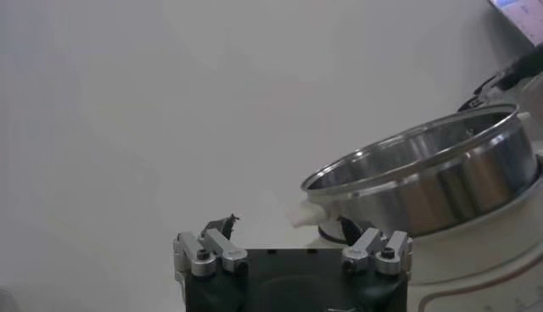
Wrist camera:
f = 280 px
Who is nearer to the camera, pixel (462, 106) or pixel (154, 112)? Pixel (154, 112)
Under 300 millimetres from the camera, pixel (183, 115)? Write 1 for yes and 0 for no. 0
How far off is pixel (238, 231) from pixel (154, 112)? About 348 millimetres
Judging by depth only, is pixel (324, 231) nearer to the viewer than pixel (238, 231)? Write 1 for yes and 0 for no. 1
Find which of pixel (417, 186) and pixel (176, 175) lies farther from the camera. Pixel (176, 175)
